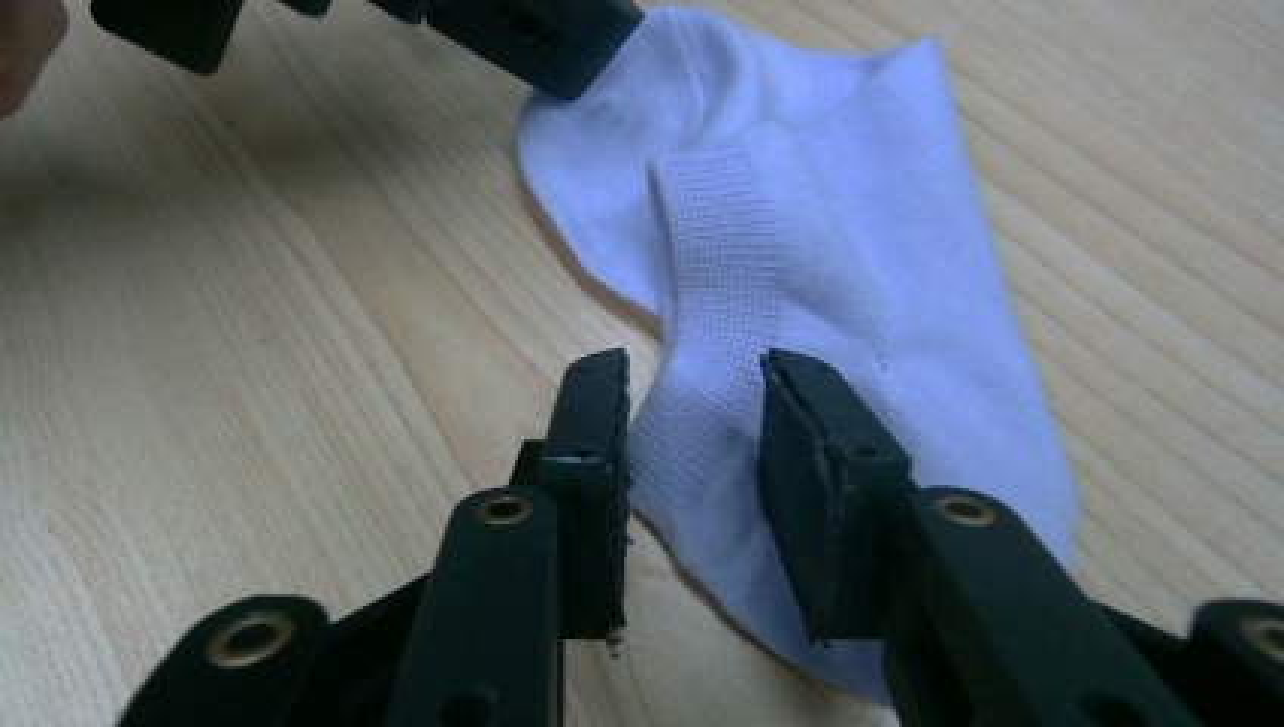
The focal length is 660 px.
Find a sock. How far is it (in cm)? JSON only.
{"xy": [794, 234], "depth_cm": 11.2}
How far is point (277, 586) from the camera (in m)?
0.111
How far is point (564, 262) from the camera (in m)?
0.137
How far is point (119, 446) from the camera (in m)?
0.124
